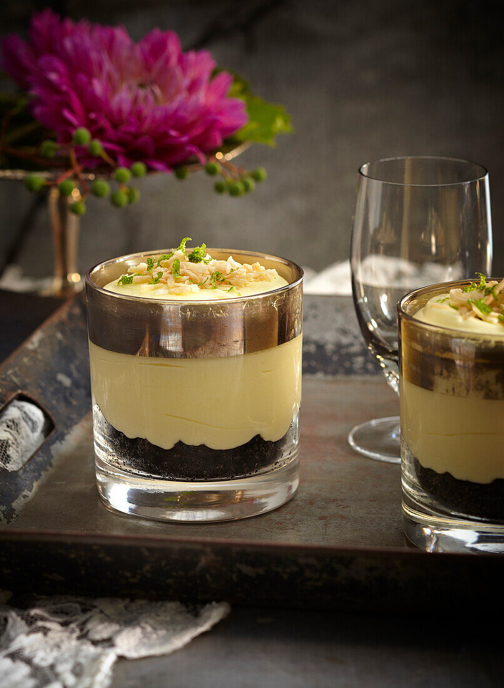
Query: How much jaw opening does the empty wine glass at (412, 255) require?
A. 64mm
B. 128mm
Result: A
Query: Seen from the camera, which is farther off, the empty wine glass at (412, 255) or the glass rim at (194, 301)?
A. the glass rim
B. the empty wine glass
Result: B
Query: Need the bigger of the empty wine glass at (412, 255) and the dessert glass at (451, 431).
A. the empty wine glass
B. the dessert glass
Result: A
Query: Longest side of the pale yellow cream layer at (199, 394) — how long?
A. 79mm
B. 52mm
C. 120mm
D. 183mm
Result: A
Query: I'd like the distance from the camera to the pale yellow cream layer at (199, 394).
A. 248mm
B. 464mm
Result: B
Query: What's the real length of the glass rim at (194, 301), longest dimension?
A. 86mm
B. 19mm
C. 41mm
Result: A
